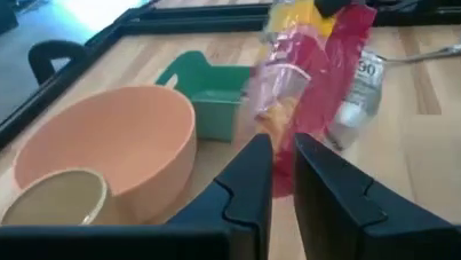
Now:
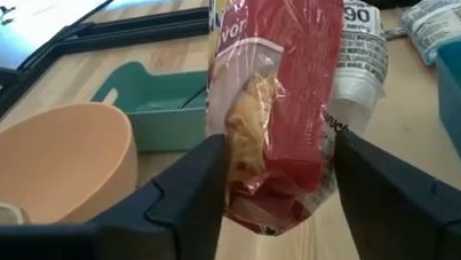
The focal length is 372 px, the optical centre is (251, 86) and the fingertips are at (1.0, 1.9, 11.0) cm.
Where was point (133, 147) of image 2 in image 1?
[194, 132]
